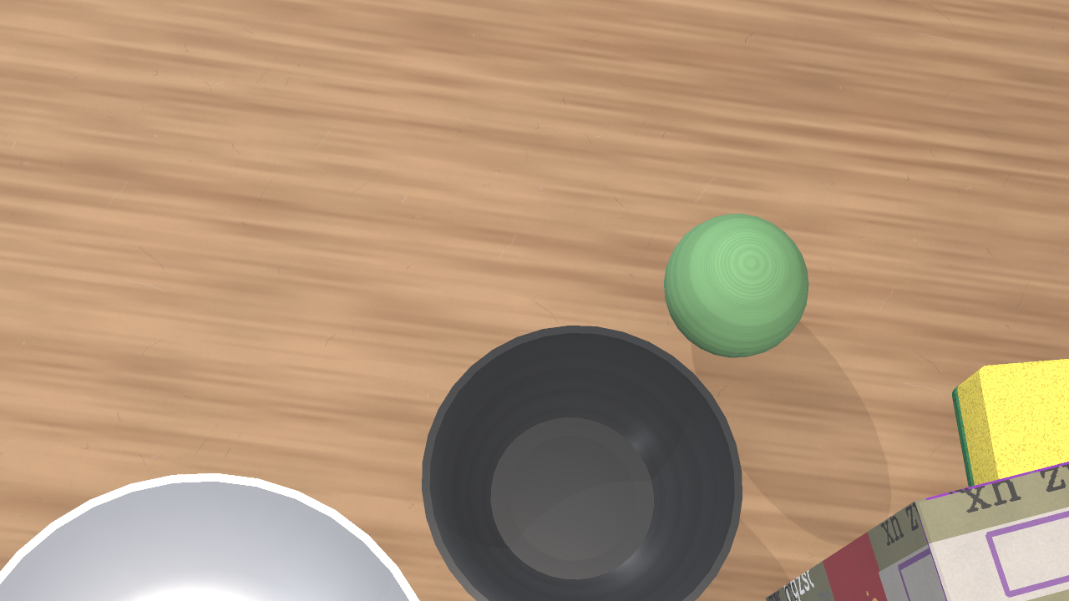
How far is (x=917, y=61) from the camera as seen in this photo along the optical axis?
795 mm

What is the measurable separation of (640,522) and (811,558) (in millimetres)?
70

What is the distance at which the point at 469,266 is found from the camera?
746 millimetres

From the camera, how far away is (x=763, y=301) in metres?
0.698

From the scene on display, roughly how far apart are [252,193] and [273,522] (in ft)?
0.468

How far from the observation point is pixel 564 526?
714 millimetres

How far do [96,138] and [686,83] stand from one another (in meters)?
0.246

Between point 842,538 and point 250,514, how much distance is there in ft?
0.763

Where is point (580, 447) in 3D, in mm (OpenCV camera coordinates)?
(18, 58, 724)

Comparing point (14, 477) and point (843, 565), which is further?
point (14, 477)

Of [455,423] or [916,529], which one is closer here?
[916,529]

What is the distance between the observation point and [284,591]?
0.689 metres

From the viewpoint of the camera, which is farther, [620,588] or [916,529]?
[620,588]

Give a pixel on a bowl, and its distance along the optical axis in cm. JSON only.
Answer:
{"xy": [581, 472], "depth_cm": 72.1}

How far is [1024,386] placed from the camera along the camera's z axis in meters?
0.716

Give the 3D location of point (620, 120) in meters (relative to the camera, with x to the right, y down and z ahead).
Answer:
(0.036, -0.076, 0.772)

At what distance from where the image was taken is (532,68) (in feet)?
2.543

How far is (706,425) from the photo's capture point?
70.6 centimetres
